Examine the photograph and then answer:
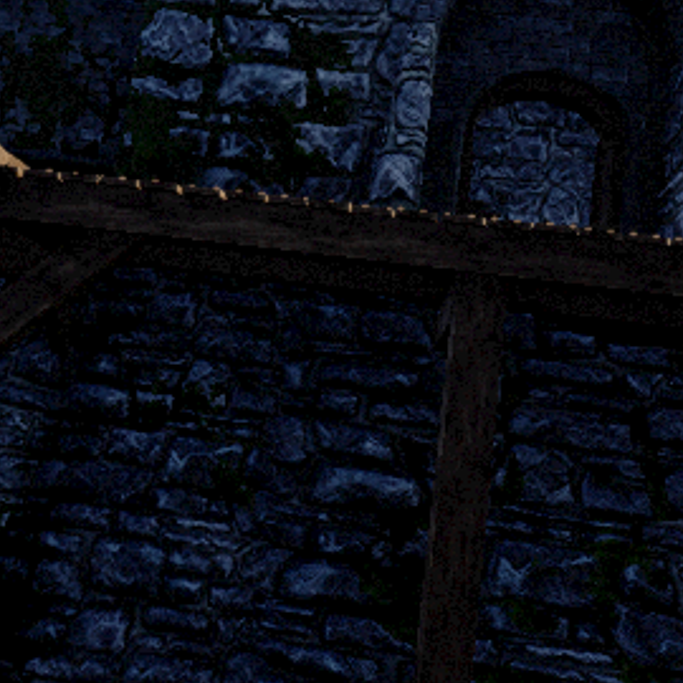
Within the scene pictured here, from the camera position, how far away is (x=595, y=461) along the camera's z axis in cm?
791

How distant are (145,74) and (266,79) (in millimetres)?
1447

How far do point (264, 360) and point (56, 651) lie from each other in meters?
3.21

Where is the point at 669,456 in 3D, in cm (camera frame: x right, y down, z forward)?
(311, 105, 795)

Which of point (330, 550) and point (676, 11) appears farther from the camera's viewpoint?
point (676, 11)

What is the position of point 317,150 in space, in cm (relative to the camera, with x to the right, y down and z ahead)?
(-27, -216, 886)

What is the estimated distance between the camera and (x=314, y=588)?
7.58m

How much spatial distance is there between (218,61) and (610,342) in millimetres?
5298

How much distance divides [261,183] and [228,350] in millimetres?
1955

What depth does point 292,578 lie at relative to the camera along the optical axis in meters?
7.61

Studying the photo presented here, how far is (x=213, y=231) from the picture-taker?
587cm

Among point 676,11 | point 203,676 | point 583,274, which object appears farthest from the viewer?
point 676,11

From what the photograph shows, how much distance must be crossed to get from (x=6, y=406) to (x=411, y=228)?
446 centimetres

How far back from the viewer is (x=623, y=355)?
322 inches

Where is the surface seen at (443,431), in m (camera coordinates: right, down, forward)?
(0.70, 0.59, 5.69)

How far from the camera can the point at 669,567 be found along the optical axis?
773 cm

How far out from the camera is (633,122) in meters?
9.45

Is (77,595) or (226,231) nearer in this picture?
(226,231)

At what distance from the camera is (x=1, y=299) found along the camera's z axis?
5994mm

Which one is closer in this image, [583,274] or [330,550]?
[583,274]

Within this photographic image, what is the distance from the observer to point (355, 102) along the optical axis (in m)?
8.90

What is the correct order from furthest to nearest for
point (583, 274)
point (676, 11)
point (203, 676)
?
point (676, 11)
point (203, 676)
point (583, 274)

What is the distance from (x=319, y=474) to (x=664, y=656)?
3.38 m
